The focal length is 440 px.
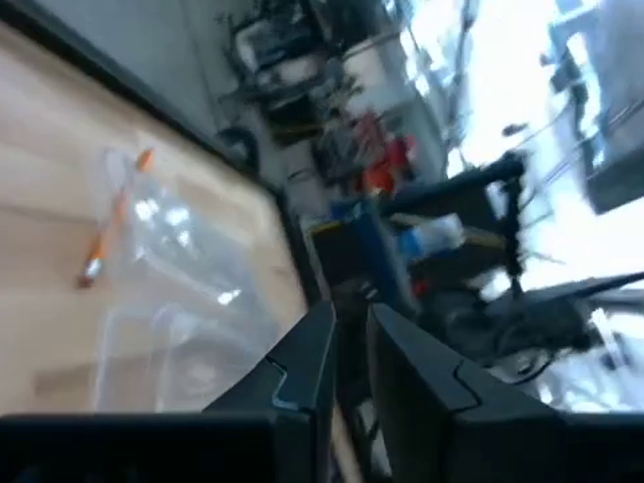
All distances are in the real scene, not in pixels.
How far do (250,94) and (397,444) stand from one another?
126.86 inches

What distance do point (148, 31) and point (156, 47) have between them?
0.08m

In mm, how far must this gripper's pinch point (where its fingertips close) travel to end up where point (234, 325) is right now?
324

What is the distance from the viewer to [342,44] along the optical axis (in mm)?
3345

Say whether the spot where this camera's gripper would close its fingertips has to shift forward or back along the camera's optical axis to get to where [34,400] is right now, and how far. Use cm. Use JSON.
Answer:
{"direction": "forward", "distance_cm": 9.6}

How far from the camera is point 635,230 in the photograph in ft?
10.77

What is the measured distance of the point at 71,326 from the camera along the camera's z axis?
24.1cm

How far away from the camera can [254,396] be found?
61 mm

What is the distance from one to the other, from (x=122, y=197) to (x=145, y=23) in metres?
2.20

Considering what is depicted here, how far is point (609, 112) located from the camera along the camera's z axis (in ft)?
10.73

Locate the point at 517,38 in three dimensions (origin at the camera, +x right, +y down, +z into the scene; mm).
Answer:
(1548, -1613, 3473)

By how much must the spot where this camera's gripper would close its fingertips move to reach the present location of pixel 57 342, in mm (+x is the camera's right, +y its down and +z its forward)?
(-151, 34, 119)

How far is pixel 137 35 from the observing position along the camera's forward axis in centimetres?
198.6

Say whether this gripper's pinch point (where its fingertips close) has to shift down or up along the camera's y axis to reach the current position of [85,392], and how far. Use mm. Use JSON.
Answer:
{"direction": "down", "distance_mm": 63}

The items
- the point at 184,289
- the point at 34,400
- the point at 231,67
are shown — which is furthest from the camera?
the point at 231,67

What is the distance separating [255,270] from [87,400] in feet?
0.93

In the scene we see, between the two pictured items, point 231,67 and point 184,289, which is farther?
point 231,67

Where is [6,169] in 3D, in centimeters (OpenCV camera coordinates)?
(-17.8, -4.0, 23.8)

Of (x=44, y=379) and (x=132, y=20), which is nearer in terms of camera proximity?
(x=44, y=379)

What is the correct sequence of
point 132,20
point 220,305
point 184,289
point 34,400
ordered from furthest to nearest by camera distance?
1. point 132,20
2. point 220,305
3. point 184,289
4. point 34,400

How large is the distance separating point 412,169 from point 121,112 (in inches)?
129.63

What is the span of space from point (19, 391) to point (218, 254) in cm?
24.5

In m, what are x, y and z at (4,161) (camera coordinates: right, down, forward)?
(-0.179, -0.045, 0.239)

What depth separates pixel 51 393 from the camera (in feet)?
0.71

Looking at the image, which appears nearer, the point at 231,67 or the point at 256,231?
the point at 256,231

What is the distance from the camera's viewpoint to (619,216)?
3353 mm

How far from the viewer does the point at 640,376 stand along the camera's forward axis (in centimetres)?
326.2
